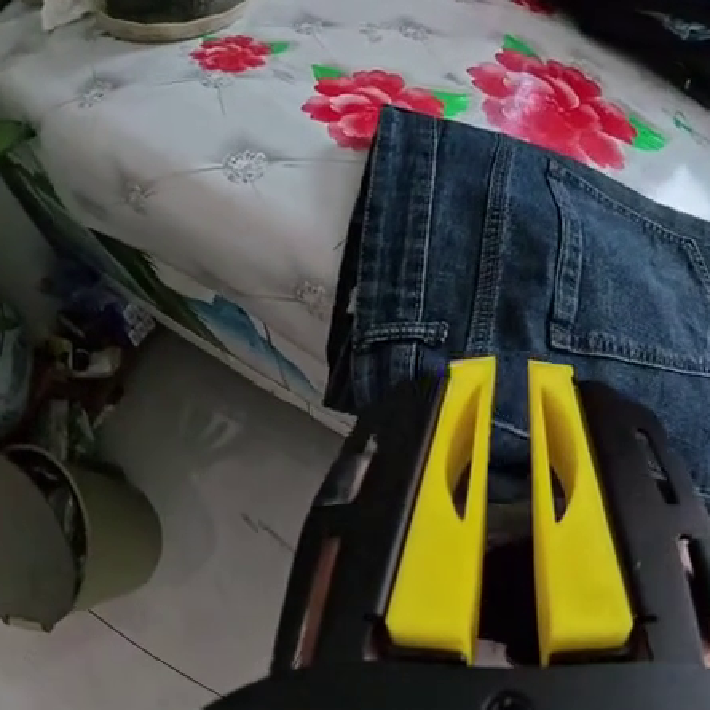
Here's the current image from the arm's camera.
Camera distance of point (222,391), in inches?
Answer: Around 48.7 inches.
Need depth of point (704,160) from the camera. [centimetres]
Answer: Estimated at 49.1 centimetres.
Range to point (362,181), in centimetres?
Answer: Point (362,181) sits about 35.6 centimetres away.
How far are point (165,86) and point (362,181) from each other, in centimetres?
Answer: I get 25.7 centimetres.
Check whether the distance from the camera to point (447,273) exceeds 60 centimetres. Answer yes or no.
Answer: no
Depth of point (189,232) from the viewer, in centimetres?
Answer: About 41.0 centimetres from the camera.
